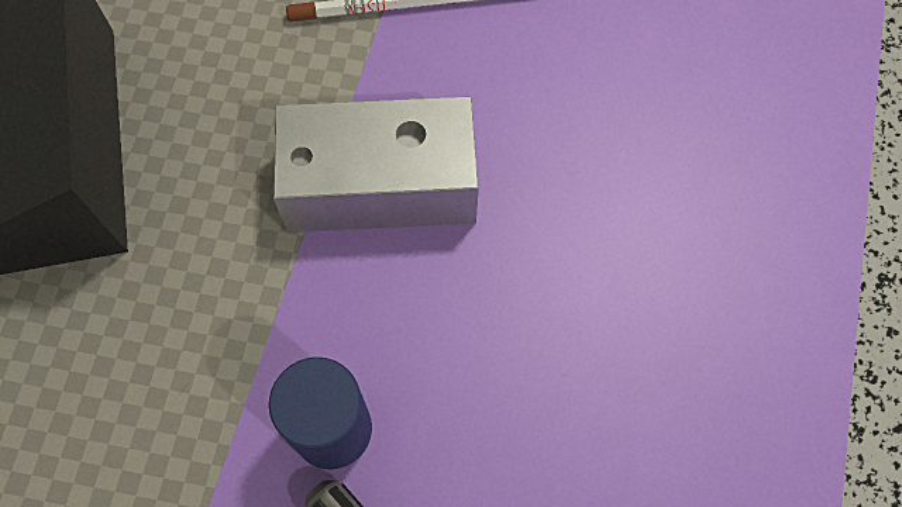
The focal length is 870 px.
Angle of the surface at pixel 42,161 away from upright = 64 degrees
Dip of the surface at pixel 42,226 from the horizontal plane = 90 degrees
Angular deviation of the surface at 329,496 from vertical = 81 degrees
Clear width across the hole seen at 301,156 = 1 centimetre
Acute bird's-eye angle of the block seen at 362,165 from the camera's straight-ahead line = 86 degrees
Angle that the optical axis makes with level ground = 68 degrees
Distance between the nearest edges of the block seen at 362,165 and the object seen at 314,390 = 7 centimetres
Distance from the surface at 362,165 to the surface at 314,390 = 10 centimetres
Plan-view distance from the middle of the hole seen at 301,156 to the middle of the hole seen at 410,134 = 5 centimetres
